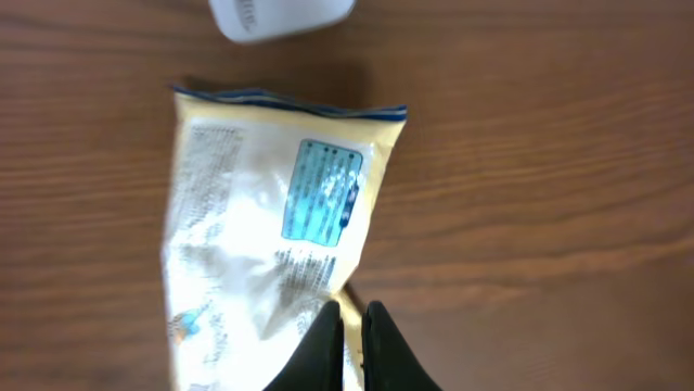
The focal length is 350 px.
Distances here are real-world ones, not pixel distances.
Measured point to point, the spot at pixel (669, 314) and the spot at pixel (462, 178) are 7.5 inches apart.
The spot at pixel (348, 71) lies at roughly 9.3 inches from the camera.
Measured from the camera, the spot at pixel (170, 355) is 8.0 inches away.
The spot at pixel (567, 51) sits 10.5 inches from the camera.
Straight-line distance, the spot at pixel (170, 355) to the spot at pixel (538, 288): 9.5 inches.
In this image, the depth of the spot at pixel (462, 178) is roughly 9.5 inches.
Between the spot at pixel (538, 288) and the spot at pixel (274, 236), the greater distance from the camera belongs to the spot at pixel (538, 288).
